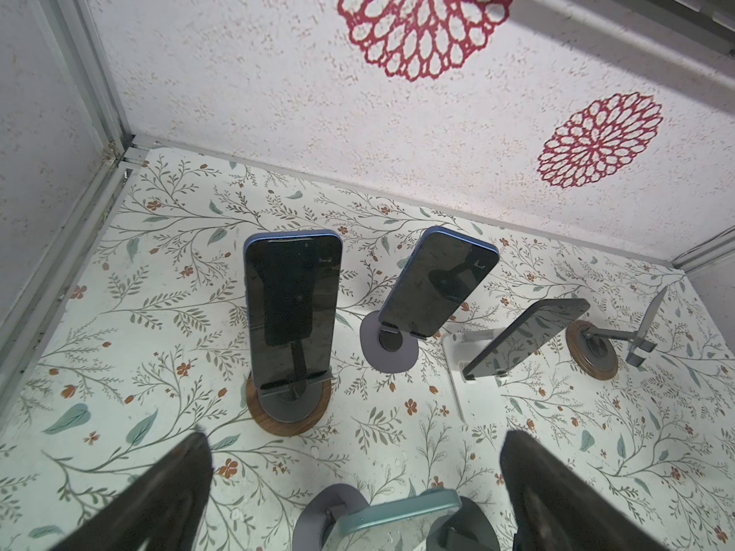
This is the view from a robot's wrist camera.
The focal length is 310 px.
Q: Give me the side offset to the dark phone at (548,316), measured from the fingertips.
A: Right 18.5 centimeters.
Q: How far apart sideways are the gripper tips and the grey round phone stand at (389,349), and in what direction?
A: Right 4.0 centimeters.
Q: Looking down the gripper's axis, how far ahead of the tips is the dark phone at (548,316)?
A: 18.6 centimeters.
